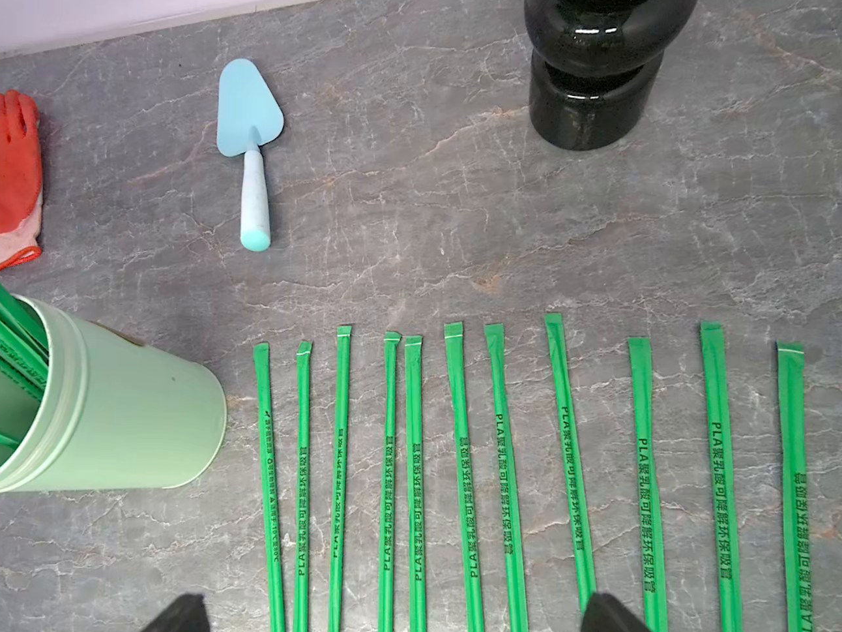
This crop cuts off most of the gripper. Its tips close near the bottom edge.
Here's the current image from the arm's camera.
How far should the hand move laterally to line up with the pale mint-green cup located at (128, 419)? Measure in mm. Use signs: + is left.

177

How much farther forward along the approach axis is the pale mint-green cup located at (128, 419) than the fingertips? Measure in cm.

18.6

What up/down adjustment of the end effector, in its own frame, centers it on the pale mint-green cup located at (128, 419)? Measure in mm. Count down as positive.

68

